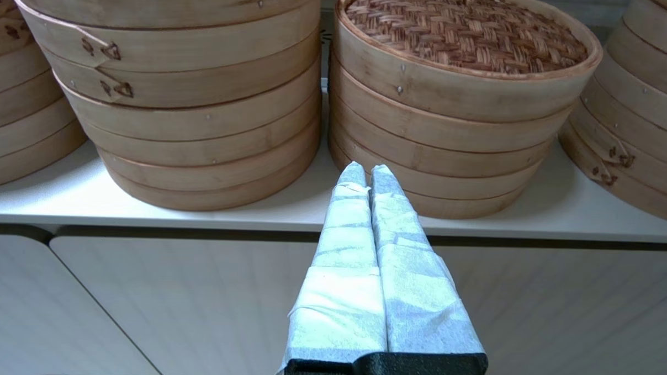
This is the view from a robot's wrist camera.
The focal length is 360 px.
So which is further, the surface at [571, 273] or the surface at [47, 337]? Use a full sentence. For the surface at [571, 273] versus the surface at [47, 337], the deeper object is the surface at [47, 337].
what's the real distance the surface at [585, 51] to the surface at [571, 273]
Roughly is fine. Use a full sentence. The estimated distance from the surface at [571, 273] to the surface at [585, 51] is 27 centimetres.
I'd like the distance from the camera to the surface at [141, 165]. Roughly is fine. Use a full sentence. Seen from the camera, the surface at [141, 165] lies at a depth of 35 centimetres.
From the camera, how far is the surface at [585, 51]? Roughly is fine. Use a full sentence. Relative to the camera, the surface at [585, 51] sits at a depth of 34 centimetres.
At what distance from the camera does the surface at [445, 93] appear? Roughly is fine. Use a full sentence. In this image, the depth of the surface at [445, 93] is roughly 30 centimetres.
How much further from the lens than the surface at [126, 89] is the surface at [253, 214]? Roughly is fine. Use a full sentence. In this image, the surface at [253, 214] is behind the surface at [126, 89] by roughly 11 centimetres.
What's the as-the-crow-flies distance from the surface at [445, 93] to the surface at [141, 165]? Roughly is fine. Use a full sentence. The vector from the surface at [445, 93] to the surface at [141, 165] has a length of 30 centimetres.
